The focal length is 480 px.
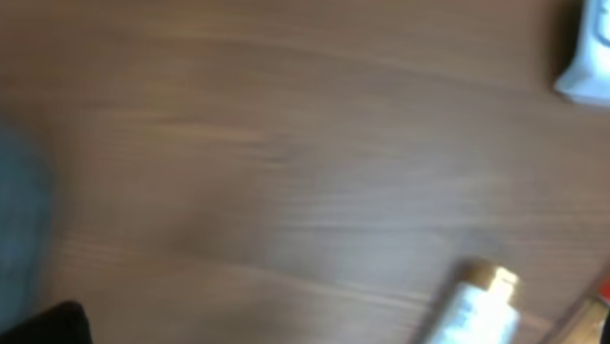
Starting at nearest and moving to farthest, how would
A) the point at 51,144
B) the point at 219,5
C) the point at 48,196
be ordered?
the point at 48,196
the point at 51,144
the point at 219,5

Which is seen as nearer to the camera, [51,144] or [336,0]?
[51,144]

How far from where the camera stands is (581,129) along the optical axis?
1.499 feet

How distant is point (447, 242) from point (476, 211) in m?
0.040

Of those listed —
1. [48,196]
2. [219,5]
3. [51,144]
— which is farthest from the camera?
[219,5]

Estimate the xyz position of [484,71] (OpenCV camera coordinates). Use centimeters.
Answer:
(18.0, -10.0, 46.5)

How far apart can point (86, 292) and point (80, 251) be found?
35 mm

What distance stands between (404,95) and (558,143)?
159 millimetres

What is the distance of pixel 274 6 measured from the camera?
470 millimetres

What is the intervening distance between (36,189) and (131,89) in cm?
12.3

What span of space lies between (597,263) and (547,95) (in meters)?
0.168

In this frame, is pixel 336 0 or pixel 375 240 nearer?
pixel 375 240

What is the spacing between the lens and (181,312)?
414 mm

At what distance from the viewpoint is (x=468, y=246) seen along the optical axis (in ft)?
1.414

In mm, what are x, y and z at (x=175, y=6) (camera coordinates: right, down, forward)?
(-124, -159, 466)

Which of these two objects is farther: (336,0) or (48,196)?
(336,0)

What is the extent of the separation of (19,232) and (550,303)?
43.5 cm

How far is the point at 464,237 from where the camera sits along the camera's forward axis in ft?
1.420

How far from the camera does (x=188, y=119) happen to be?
1.462ft

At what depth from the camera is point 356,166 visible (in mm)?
442

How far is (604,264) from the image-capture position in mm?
432

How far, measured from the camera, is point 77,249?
420 mm

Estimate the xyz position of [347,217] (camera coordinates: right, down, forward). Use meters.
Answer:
(0.039, 0.040, 0.433)
